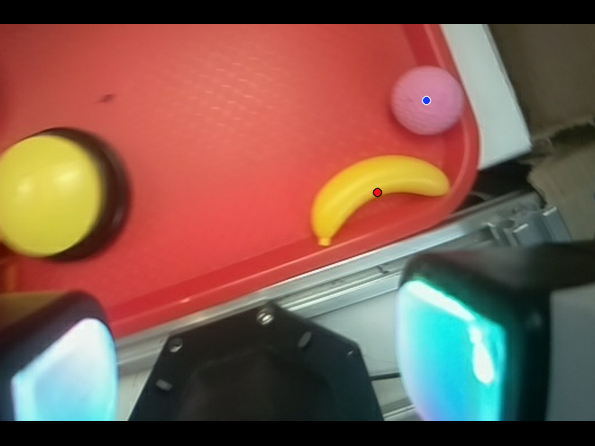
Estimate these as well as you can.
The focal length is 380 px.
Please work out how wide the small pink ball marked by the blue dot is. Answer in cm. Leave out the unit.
4
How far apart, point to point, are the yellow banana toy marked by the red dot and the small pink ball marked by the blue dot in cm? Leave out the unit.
6
